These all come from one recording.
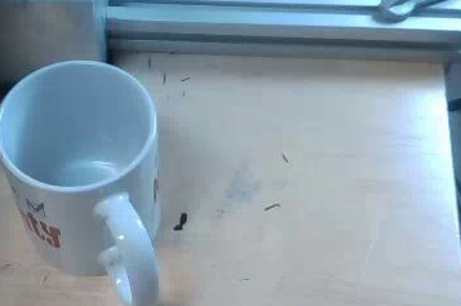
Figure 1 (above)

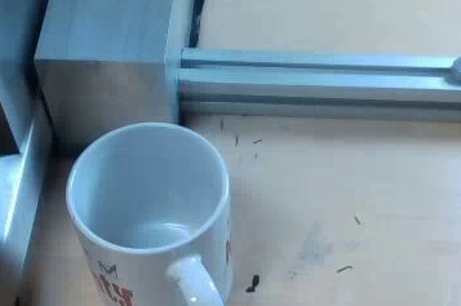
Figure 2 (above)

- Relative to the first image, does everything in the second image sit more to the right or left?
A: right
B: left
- A
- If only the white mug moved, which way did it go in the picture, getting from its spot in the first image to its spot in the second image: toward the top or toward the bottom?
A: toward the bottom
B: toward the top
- A
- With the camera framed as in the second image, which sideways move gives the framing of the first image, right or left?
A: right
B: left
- A
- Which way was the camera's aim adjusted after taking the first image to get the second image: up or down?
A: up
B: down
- A
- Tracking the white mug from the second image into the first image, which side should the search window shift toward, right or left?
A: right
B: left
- B
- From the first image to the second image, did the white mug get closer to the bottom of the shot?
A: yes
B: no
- A
